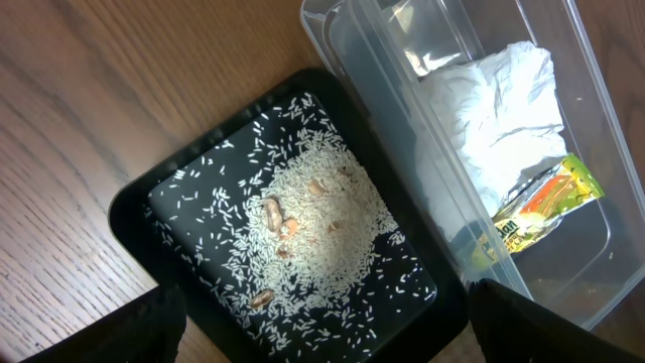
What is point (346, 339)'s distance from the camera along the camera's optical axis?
0.06 meters

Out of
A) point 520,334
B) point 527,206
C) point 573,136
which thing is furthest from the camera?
point 527,206

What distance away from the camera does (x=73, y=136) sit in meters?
0.23

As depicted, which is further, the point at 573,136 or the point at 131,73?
the point at 573,136

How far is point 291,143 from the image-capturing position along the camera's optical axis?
274 mm

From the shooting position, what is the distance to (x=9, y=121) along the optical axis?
22.2cm

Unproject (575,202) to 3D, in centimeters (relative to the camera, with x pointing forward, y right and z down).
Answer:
(29.0, 22.5, 1.8)

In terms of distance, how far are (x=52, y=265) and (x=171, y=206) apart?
93 millimetres

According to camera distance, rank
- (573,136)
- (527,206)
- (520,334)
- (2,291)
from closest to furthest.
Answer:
1. (520,334)
2. (2,291)
3. (573,136)
4. (527,206)

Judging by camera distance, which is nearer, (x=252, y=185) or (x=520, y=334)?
(x=520, y=334)

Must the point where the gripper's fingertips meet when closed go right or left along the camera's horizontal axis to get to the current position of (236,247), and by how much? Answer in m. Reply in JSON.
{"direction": "left", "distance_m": 0.073}

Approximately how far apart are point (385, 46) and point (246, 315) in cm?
23.7

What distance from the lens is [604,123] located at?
0.809ft

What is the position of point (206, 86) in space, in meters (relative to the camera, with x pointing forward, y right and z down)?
(0.253, -0.092, -0.075)

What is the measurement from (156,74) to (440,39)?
0.815 ft

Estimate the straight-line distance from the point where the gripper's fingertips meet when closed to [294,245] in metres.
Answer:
0.19

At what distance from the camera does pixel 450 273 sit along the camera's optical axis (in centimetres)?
32.8

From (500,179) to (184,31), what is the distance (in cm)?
29.7

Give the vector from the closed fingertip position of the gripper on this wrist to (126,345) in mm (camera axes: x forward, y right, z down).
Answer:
(-30, -39, -1)

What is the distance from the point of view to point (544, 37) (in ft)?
0.79

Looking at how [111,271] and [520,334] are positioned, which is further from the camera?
[111,271]

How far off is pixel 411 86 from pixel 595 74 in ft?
0.48

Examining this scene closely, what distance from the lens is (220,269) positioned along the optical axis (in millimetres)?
270

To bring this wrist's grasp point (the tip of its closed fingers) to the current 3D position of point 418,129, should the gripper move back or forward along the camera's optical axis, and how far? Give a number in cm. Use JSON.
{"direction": "forward", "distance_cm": 12.4}

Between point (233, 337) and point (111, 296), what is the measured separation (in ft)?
0.33

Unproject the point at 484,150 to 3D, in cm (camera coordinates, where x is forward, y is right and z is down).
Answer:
(30.1, 14.7, -2.9)

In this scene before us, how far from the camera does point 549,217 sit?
30.6 centimetres
